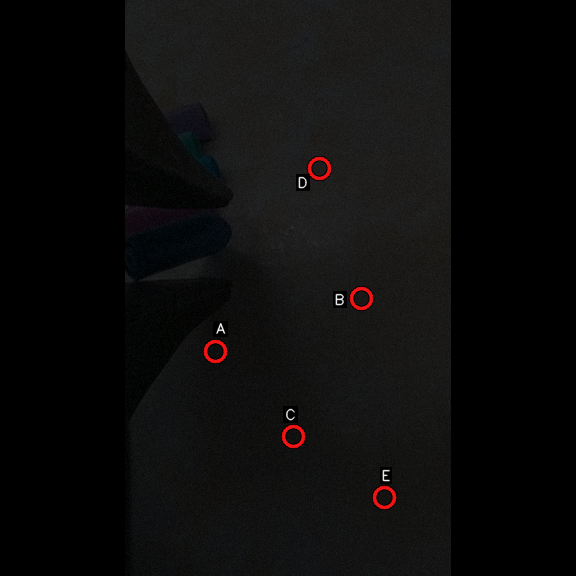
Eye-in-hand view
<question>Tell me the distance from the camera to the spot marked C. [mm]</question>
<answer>129</answer>
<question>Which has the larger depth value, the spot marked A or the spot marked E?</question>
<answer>spot marked A</answer>
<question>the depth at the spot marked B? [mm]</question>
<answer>143</answer>
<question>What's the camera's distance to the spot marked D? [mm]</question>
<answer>168</answer>
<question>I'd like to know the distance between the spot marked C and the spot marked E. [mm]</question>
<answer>25</answer>
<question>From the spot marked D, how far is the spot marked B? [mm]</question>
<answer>50</answer>
